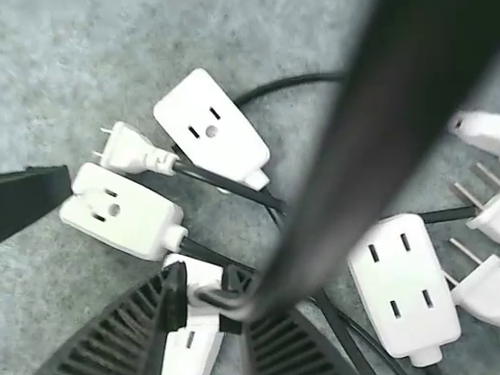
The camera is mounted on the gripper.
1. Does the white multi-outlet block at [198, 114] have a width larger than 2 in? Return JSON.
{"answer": false}
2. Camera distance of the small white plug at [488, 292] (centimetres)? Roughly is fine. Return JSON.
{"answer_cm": 16}
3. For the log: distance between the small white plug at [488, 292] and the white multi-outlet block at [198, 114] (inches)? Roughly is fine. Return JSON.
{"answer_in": 5}
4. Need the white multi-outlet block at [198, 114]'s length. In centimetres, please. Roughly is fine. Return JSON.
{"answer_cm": 6}
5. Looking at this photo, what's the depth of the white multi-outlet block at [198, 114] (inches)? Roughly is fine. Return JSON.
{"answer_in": 7}
